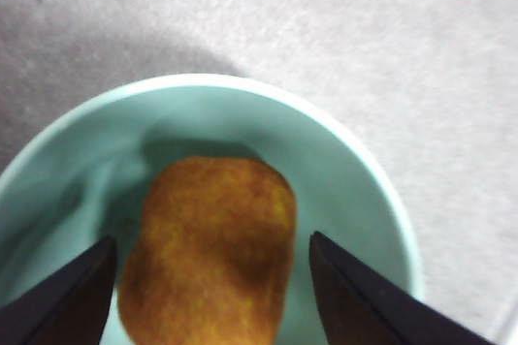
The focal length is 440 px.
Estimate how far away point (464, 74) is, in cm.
18.6
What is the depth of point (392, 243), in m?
0.13
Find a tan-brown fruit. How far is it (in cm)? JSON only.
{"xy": [208, 261], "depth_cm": 12.5}
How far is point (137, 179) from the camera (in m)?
0.17
